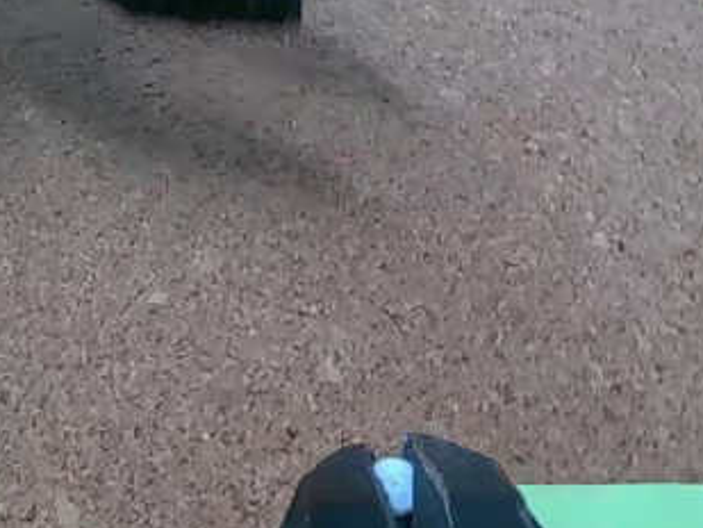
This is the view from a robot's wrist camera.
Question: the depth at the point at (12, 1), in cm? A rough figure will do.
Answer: About 24 cm from the camera.

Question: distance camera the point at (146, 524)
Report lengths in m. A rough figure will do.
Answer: I'd estimate 0.13 m.

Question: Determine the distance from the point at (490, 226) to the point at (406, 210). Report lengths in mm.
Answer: About 17 mm, straight-line.

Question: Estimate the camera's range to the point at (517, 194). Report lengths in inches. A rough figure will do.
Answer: I'd say 7 in.

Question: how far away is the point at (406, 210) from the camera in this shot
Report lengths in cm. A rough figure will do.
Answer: 18 cm, roughly.

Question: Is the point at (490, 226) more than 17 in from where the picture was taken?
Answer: no

